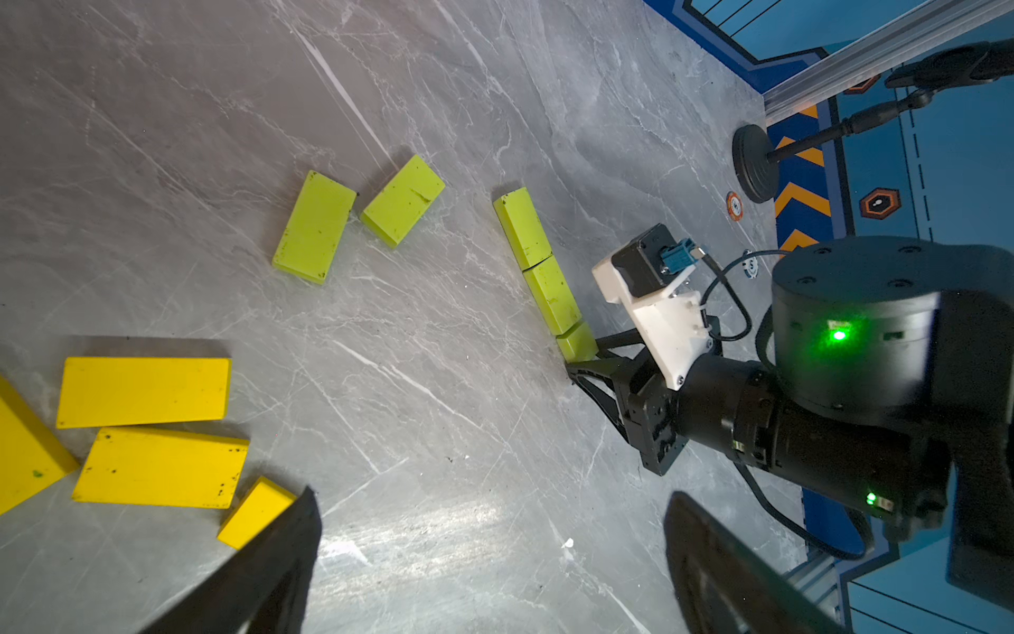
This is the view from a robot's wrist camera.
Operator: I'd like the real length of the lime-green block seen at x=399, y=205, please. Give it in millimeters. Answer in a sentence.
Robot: At full length, the lime-green block seen at x=399, y=205 measures close to 62 mm.
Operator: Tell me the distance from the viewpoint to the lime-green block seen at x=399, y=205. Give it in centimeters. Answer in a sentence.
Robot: The lime-green block seen at x=399, y=205 is at a depth of 24.6 cm.
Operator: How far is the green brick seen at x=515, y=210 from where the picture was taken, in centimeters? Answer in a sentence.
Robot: From where the picture was taken, the green brick seen at x=515, y=210 is about 29.7 cm away.
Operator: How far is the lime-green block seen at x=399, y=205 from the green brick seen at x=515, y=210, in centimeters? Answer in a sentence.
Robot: As the crow flies, the lime-green block seen at x=399, y=205 to the green brick seen at x=515, y=210 is 9.8 cm.
